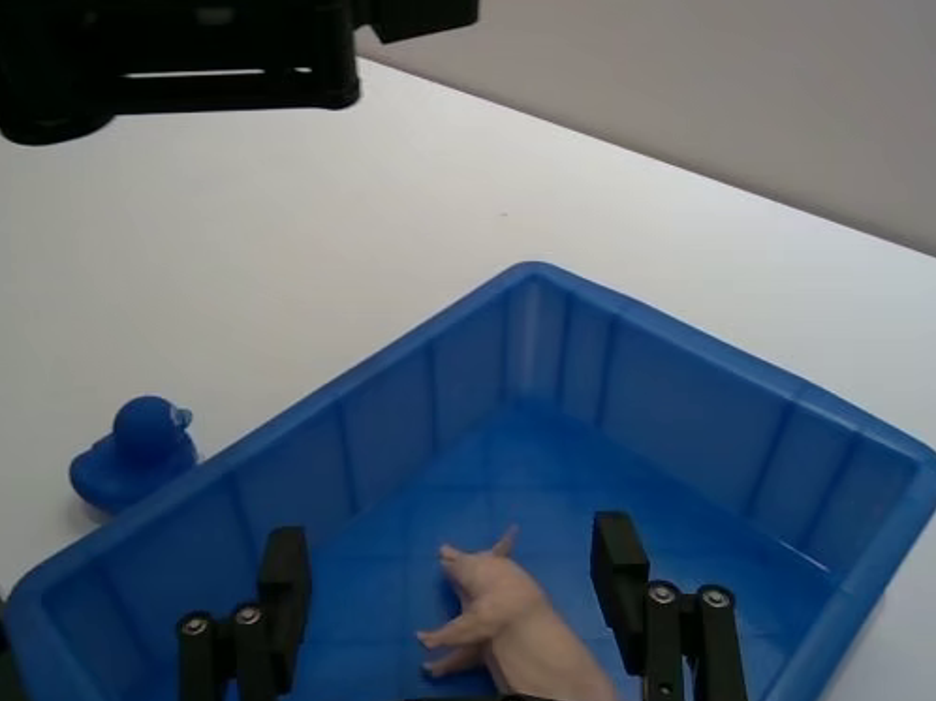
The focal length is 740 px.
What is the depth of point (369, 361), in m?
0.283
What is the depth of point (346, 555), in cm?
29.5
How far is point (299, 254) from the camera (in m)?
0.473
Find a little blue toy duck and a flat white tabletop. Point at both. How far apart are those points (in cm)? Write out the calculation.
Little blue toy duck: pixel (134, 451), depth: about 30.9 cm
Flat white tabletop: pixel (209, 279), depth: about 45.6 cm
Offset in the image plane: about 8.8 cm
Depth offset = 45.6 - 30.9 = 14.7 cm
Distance = sqrt(offset in the image plane^2 + depth offset^2) = sqrt(8.8^2 + 14.7^2) = 17.1 cm
